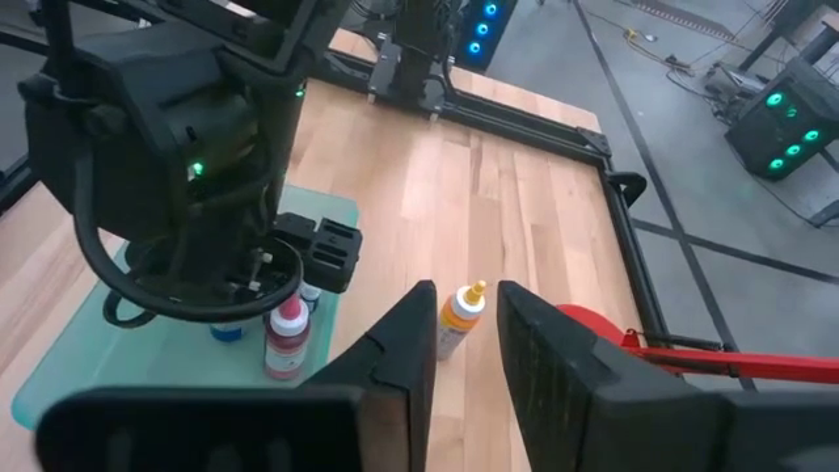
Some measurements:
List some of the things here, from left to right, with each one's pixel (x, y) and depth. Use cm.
teal plastic tray: [89, 352], 33.9 cm
bottle with pink cap: [287, 327], 31.5 cm
orange glue bottle: [463, 310], 37.4 cm

